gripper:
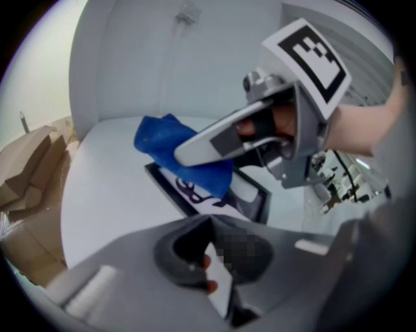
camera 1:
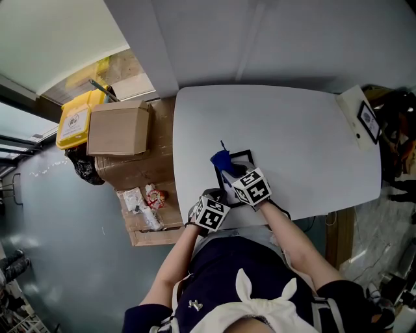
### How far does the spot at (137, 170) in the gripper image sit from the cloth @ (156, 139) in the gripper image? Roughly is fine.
Around 8 centimetres

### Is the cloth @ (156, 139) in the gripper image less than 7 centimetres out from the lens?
No

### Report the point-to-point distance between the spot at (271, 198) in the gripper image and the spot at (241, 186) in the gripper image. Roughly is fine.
Around 7 centimetres

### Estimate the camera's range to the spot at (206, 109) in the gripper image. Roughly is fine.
Around 58 centimetres

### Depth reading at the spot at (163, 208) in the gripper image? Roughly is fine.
Around 12 centimetres

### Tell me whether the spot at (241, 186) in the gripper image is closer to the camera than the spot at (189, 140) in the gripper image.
No

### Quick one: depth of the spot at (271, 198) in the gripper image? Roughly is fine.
Around 18 centimetres

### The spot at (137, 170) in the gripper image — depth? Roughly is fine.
Around 15 centimetres

